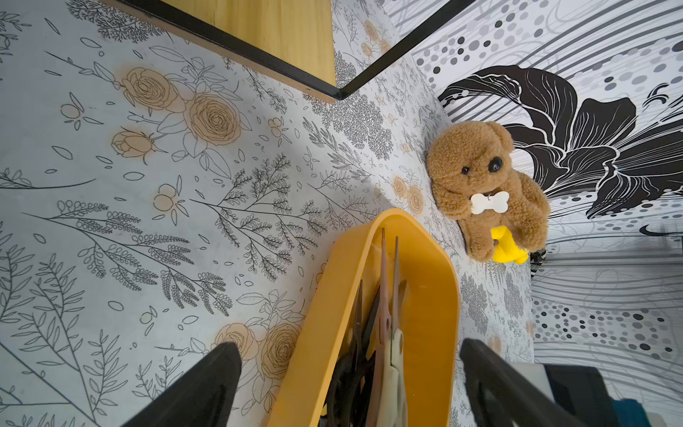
Input: Could you estimate how far the shallow orange-yellow plastic storage box @ (430,309) is from the fingertips of the gripper in cm? Reply in plain English.
Output: The fingertips are 22.5 cm from the shallow orange-yellow plastic storage box @ (430,309).
